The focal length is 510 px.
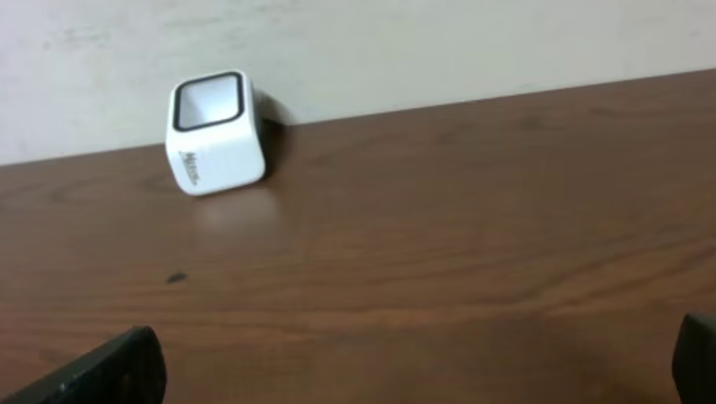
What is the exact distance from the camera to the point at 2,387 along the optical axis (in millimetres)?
363

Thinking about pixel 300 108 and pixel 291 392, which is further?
pixel 300 108

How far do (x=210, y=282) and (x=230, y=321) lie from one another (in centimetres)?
5.5

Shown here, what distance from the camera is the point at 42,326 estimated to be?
16.10 inches

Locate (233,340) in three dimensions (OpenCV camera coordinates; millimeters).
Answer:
(-82, 92, 351)

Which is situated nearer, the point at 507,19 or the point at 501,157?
the point at 501,157

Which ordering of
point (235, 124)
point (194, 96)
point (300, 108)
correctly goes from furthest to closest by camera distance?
point (300, 108) > point (194, 96) > point (235, 124)

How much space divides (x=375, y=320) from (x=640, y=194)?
0.755 feet

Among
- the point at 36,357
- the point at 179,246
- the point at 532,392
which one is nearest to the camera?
the point at 532,392

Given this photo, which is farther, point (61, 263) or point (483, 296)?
point (61, 263)

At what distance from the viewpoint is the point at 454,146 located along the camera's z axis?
51.0cm

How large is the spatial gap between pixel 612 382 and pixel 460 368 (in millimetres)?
81

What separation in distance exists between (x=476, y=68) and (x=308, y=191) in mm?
244

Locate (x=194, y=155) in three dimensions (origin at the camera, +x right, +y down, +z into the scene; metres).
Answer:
(-0.155, -0.045, 0.503)

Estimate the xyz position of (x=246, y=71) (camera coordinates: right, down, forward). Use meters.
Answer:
(-0.131, -0.154, 0.608)

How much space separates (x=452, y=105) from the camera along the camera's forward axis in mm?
593

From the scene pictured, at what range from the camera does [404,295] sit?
349mm

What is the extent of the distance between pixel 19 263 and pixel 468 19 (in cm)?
50.2

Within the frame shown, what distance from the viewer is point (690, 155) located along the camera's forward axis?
40.6 cm

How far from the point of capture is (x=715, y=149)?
40.7 cm

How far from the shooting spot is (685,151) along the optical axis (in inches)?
16.32

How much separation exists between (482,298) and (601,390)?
0.093m

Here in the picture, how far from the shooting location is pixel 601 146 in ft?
1.480
